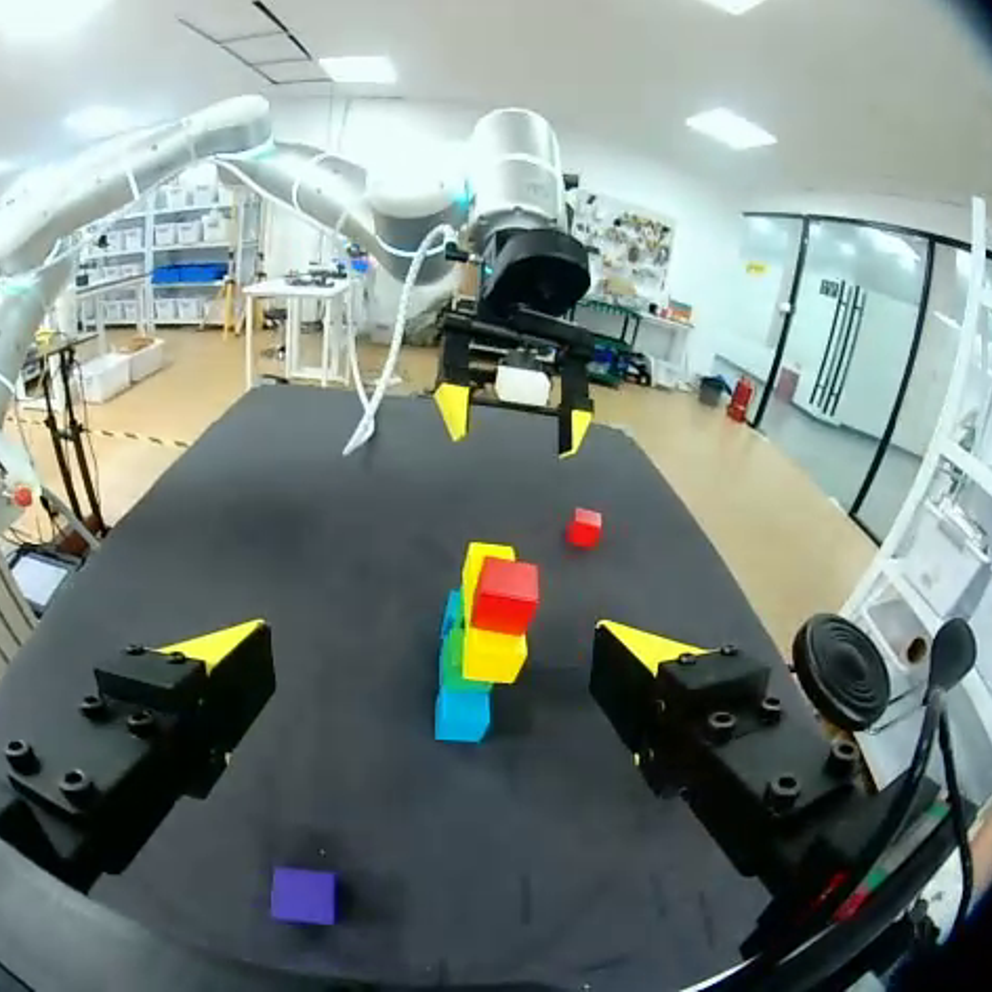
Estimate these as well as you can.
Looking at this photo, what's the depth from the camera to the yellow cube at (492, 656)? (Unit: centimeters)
I'd say 22.3 cm.
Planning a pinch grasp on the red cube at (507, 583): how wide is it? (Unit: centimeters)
It's about 3.1 cm across.
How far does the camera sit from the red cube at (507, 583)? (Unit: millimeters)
The red cube at (507, 583) sits about 223 mm away.
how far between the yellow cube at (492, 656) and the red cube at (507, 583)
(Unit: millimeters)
Around 42 mm, point to point.
